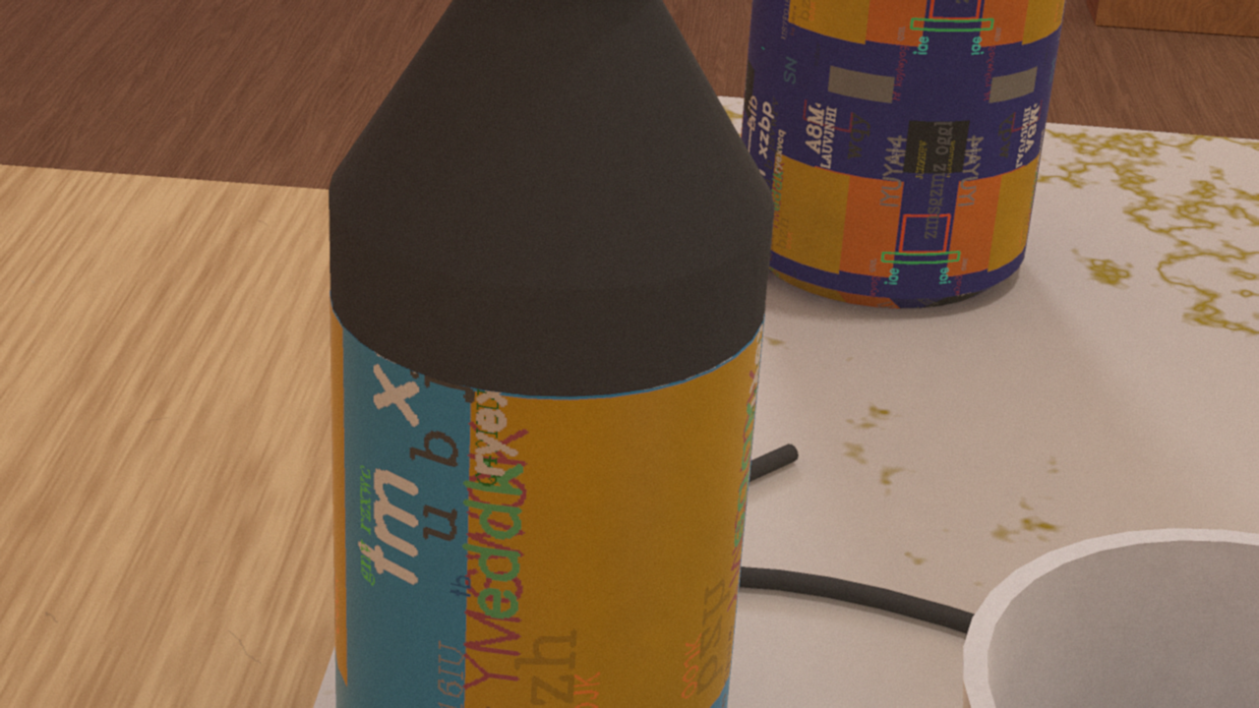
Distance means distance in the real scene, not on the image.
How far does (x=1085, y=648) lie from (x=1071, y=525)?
189 millimetres

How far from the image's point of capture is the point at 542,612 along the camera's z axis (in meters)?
0.314

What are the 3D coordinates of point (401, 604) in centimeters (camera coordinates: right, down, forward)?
(-3.6, 3.9, 32.2)

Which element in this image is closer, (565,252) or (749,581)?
(565,252)

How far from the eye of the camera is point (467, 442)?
11.88 inches

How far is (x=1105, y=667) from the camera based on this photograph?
286 mm

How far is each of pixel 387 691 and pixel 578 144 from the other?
0.099 meters

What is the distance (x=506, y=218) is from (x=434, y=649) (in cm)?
7.4

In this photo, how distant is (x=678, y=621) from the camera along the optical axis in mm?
326

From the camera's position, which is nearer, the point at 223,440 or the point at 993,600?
the point at 993,600

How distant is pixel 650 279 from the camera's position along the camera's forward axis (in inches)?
11.48

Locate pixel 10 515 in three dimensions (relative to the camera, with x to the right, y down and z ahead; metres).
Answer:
(-0.136, 0.035, 0.450)

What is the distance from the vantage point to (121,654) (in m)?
0.409

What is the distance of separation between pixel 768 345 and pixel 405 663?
229mm

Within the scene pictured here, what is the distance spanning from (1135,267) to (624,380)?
0.331 m

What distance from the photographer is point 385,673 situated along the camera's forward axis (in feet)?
1.085

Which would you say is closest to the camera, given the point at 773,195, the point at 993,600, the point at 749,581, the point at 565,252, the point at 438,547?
the point at 993,600

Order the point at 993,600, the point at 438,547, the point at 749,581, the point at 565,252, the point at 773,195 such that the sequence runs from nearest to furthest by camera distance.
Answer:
the point at 993,600, the point at 565,252, the point at 438,547, the point at 749,581, the point at 773,195

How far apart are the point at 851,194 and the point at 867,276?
0.024 meters

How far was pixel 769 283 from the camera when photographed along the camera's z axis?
0.570m

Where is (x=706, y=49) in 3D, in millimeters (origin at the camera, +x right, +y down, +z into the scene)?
(114, -450, 3040)

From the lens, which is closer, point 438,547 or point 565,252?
point 565,252

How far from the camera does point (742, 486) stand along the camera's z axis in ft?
1.084
